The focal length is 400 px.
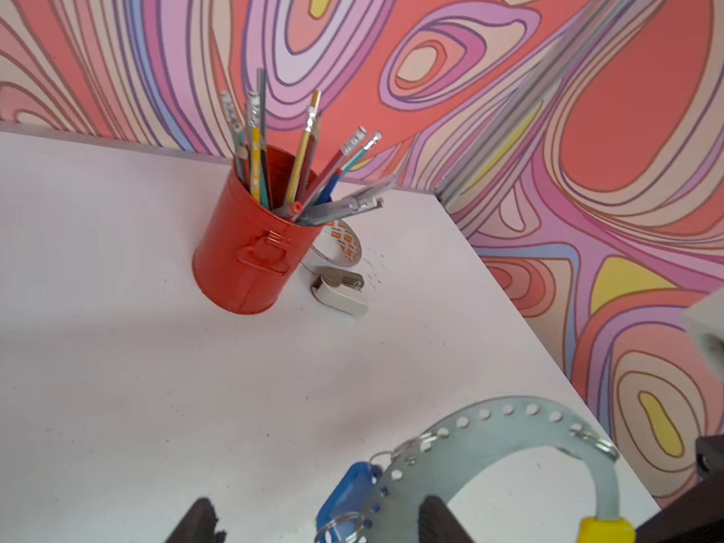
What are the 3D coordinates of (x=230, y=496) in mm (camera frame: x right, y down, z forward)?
(-94, 150, 271)

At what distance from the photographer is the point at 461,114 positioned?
752mm

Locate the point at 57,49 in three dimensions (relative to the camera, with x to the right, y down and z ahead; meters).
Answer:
(-0.287, -0.195, 0.359)

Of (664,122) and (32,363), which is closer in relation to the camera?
(32,363)

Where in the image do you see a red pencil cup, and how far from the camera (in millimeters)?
(249,263), 326 millimeters

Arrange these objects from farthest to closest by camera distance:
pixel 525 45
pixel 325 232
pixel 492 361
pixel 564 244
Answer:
1. pixel 564 244
2. pixel 525 45
3. pixel 492 361
4. pixel 325 232

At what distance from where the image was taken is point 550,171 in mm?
770

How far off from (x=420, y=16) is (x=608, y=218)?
422 mm

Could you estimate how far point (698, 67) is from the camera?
63.4cm

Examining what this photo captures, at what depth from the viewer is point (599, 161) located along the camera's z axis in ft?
2.350

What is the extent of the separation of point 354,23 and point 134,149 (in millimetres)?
300

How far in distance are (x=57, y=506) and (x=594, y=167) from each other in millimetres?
805

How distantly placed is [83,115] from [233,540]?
0.417 meters

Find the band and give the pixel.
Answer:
[500, 417]

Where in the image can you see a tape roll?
[340, 241]

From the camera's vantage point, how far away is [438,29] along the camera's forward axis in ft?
1.929

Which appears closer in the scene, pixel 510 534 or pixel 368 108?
pixel 510 534

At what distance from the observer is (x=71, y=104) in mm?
395

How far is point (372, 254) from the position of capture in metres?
0.571

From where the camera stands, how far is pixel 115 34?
37.9 centimetres
